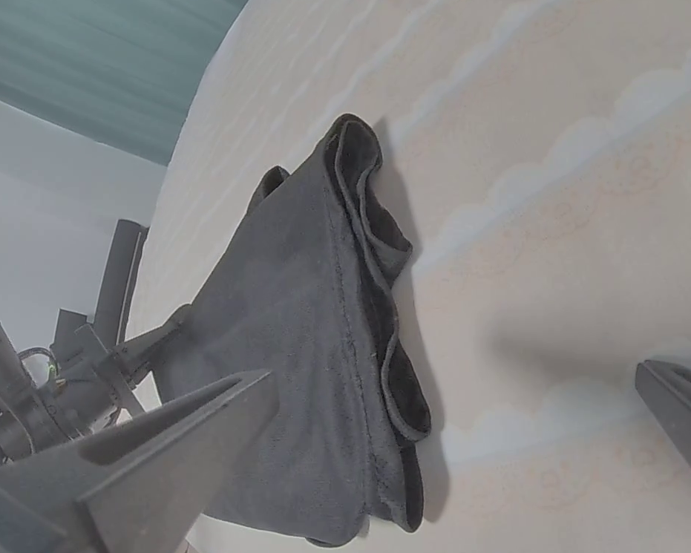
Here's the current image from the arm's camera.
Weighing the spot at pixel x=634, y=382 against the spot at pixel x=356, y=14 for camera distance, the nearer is the spot at pixel x=634, y=382.
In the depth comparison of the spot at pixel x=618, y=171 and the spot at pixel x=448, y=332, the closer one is the spot at pixel x=618, y=171.
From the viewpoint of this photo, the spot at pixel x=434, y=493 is 5.4 inches away.
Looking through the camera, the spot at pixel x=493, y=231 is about 5.2 inches away.
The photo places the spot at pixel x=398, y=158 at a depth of 7.4 inches.
